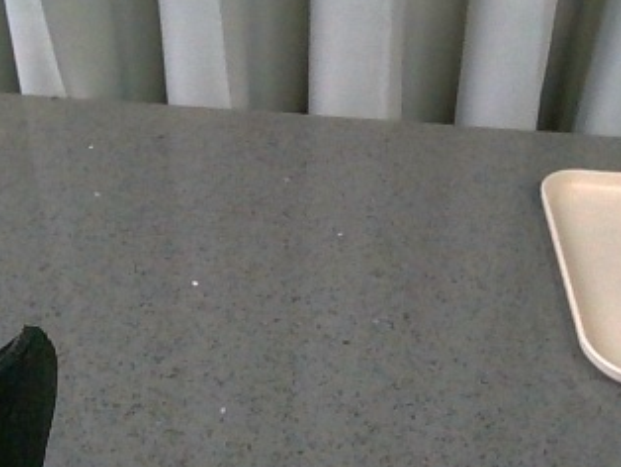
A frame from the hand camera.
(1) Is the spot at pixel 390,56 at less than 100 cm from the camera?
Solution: Yes
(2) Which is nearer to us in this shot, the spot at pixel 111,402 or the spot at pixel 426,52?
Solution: The spot at pixel 111,402
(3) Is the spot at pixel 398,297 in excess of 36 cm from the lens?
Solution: Yes
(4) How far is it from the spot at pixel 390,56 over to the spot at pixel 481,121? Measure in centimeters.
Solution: 10.5 cm
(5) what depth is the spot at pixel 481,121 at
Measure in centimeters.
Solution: 68.6 cm
